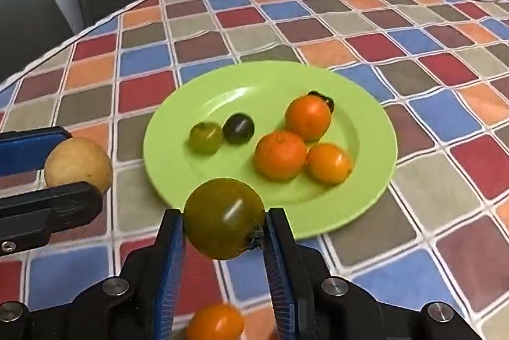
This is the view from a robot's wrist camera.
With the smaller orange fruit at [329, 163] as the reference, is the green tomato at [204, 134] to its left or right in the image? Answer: left
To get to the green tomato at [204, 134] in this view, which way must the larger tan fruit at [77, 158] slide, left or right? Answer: right
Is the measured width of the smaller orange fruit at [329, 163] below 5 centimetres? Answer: yes
